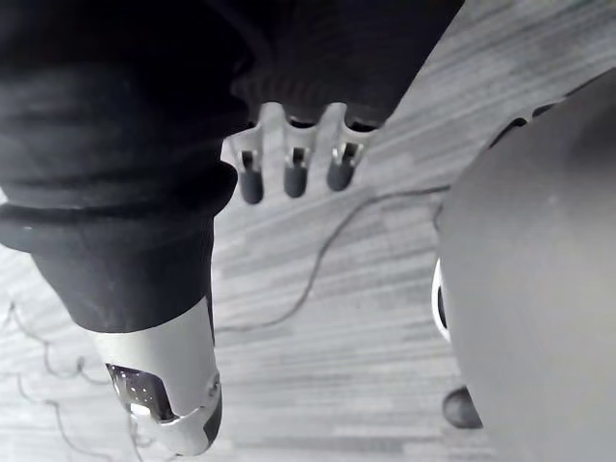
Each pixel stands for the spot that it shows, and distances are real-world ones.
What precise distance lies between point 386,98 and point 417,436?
2.255 ft

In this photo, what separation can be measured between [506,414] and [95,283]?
14.4 cm

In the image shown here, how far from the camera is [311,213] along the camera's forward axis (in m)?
0.707

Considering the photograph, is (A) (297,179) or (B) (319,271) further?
(B) (319,271)

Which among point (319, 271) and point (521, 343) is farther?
point (319, 271)

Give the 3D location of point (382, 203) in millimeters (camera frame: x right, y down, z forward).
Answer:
(176, -81, 627)

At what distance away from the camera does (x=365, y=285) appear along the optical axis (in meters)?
0.640

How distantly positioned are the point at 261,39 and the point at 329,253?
0.629 meters

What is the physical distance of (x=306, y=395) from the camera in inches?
27.58

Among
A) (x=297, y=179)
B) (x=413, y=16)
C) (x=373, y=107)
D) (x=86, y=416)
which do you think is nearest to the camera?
(x=413, y=16)

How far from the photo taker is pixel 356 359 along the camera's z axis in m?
0.645

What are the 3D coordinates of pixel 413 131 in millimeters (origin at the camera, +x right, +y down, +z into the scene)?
(231, -226, 598)

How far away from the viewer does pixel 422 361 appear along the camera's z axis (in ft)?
1.906

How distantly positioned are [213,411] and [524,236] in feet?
0.393

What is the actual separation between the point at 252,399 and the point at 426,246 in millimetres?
596

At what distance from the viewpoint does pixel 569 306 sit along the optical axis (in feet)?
0.299

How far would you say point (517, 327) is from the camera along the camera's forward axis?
10.3 cm

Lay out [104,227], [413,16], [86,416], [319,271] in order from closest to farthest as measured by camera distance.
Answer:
[104,227]
[413,16]
[319,271]
[86,416]

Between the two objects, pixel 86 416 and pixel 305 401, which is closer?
pixel 305 401

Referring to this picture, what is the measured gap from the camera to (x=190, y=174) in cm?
5.7

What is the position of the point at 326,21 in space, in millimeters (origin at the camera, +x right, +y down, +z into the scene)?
(6, -48, 64)

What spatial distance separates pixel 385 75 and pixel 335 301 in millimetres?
620

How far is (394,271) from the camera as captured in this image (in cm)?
61.0
